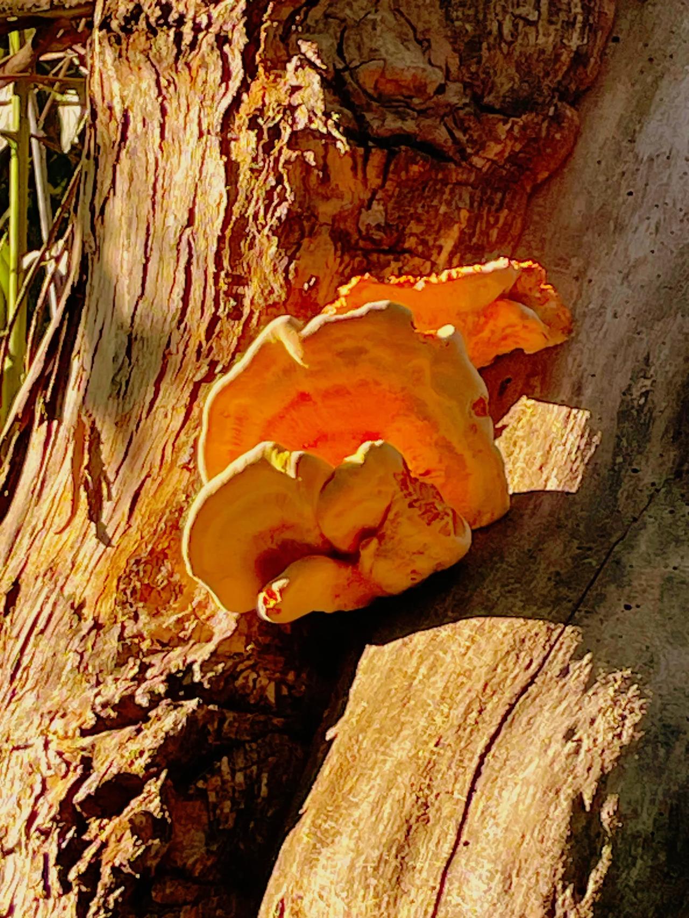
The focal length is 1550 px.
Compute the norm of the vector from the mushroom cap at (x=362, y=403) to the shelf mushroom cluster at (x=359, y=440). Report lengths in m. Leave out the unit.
0.022
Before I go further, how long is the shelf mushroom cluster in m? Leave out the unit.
0.240
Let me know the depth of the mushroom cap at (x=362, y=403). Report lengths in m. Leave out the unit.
0.820
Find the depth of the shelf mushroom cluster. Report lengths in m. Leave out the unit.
0.830
